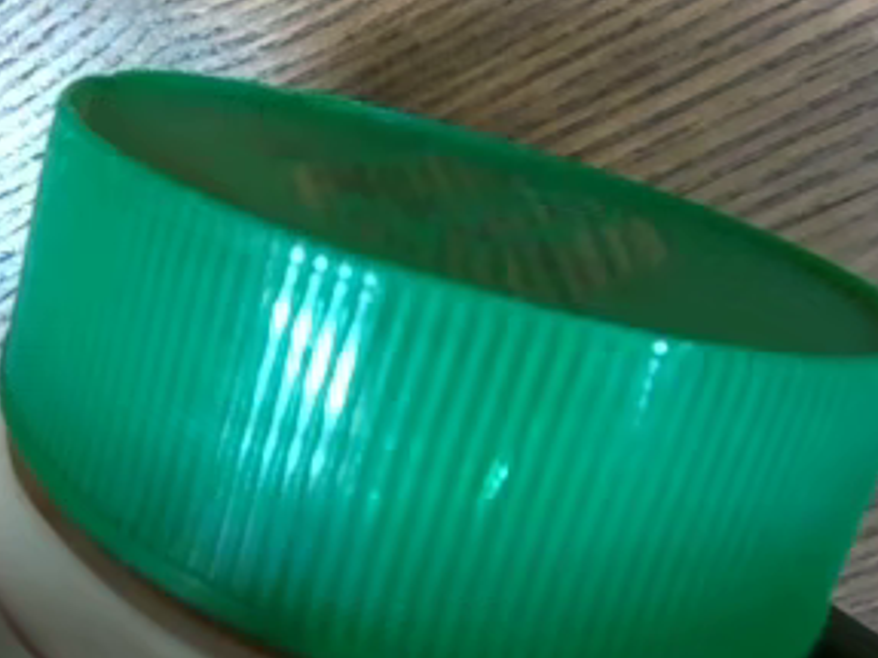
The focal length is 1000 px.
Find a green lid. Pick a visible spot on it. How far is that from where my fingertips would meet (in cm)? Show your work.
Where the fingertips would meet: at (304, 621), depth ≈ 9.5 cm
Green lid: at (457, 405), depth ≈ 5.3 cm
Forward = object depth - fingertip depth = 5.3 - 9.5 = -4.2 cm
Right of the fingertips ≈ 0.9 cm
Down from the fingertips ≈ -2.6 cm
Distance = √(forward² + right² + down²) = √((-4.2)² + 0.9² + (-2.6)²) = 5.0 cm
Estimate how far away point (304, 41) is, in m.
0.115
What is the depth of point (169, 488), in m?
0.058
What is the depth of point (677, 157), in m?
0.109
